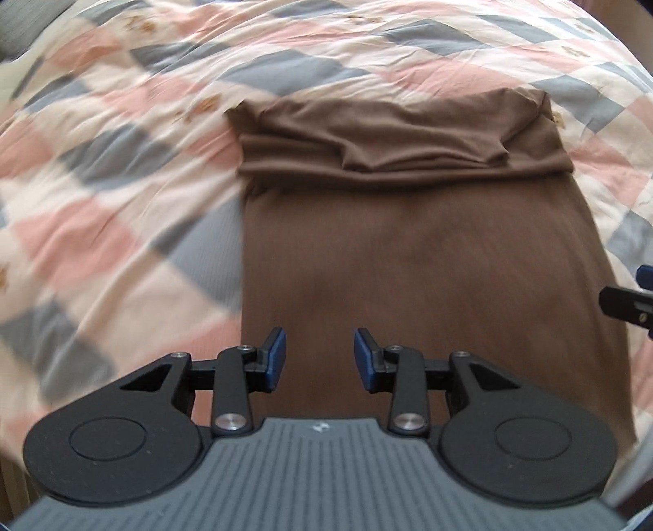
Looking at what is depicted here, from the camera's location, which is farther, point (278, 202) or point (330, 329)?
point (278, 202)

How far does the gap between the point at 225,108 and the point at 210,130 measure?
3.8 cm

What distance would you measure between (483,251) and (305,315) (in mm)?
158

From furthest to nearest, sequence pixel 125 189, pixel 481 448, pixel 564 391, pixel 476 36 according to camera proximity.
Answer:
1. pixel 476 36
2. pixel 125 189
3. pixel 564 391
4. pixel 481 448

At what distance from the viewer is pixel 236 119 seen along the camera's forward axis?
0.32m

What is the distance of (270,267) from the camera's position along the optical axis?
0.24 m

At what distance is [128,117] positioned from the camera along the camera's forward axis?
0.36m

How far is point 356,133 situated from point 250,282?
0.19 metres

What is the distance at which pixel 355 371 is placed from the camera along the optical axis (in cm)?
21.4

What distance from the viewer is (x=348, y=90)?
1.145ft

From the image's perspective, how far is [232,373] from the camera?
3.23 inches

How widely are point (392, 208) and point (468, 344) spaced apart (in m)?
0.13

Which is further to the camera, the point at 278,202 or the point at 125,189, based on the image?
the point at 125,189

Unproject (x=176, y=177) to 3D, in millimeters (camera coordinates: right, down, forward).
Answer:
(-169, -99, 320)

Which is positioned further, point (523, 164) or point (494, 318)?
point (523, 164)

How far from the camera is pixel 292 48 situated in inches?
15.62

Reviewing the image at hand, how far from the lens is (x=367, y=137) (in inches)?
11.85

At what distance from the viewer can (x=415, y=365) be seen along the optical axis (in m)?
0.09

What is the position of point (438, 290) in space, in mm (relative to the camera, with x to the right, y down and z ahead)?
(93, 22, 230)

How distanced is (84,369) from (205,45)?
57.1cm

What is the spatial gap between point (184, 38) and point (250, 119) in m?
0.39

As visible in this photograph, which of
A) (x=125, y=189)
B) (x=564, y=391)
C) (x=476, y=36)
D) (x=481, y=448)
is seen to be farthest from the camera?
(x=476, y=36)

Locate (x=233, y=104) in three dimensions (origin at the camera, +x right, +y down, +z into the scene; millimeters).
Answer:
(-111, -199, 340)
